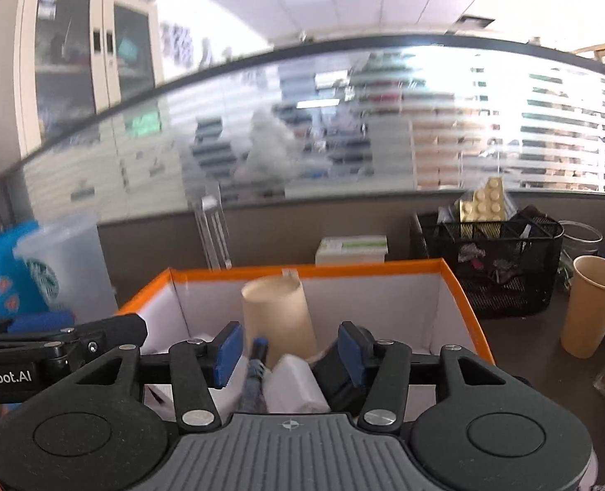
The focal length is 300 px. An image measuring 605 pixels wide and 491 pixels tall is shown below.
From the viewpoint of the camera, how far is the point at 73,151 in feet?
1.62

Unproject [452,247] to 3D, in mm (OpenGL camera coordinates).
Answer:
(167, -2, -314)

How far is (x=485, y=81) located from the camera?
0.32 m

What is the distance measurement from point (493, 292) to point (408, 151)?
0.692ft

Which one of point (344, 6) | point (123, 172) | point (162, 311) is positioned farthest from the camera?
point (344, 6)

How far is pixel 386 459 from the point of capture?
0.04 m

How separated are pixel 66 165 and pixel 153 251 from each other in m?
0.30

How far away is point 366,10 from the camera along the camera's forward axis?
10.330 feet

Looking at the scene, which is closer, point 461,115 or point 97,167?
point 461,115

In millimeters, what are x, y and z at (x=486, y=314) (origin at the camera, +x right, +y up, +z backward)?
(225, -82, -322)

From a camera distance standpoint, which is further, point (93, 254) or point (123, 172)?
point (123, 172)

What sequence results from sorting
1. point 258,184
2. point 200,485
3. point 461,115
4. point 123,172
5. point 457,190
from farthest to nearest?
point 123,172 > point 258,184 > point 457,190 > point 461,115 > point 200,485

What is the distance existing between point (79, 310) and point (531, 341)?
59.6cm

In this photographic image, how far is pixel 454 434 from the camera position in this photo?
0.154ft

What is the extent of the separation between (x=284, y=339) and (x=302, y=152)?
0.871 ft

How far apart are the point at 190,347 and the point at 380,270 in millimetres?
209

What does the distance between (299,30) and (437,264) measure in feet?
15.76

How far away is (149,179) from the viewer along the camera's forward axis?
0.48 meters

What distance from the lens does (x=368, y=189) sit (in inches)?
16.28

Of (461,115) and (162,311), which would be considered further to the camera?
(461,115)

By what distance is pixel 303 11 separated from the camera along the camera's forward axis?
3.11m

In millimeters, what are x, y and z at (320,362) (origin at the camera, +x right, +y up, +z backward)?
(13, -85, -213)

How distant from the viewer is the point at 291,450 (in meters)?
0.05
